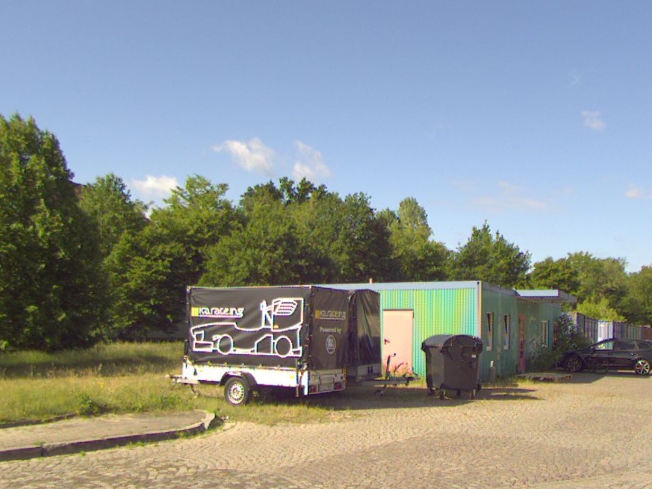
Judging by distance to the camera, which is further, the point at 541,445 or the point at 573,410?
the point at 573,410

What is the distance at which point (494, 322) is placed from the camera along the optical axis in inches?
953

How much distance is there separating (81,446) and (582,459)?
6.44 metres

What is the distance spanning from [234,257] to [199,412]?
36353 mm

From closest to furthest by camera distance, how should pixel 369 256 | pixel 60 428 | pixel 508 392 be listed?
pixel 60 428 → pixel 508 392 → pixel 369 256

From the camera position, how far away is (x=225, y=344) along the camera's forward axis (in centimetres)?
1487

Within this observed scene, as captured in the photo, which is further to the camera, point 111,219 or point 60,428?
point 111,219

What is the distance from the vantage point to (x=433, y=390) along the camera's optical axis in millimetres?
16747

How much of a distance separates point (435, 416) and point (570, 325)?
2364 centimetres

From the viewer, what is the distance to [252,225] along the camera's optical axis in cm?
4922

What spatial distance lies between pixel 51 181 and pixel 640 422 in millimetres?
34039

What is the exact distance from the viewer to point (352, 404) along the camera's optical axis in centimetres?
1401

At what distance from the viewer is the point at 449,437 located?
10094 millimetres

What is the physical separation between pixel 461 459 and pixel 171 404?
20.7ft

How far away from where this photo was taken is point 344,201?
2445 inches

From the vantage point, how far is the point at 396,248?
67.9 m

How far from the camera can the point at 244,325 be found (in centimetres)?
1454

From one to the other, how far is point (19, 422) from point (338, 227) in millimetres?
51172

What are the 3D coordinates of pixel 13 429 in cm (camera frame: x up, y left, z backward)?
(-247, 435, -1007)

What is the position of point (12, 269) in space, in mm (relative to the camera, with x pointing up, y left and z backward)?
(-1292, 16364, -38604)

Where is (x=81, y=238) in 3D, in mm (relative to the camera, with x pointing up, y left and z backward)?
(258, 12786, -38881)

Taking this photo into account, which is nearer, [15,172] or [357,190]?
[15,172]

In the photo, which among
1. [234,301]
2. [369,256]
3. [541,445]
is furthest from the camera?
[369,256]
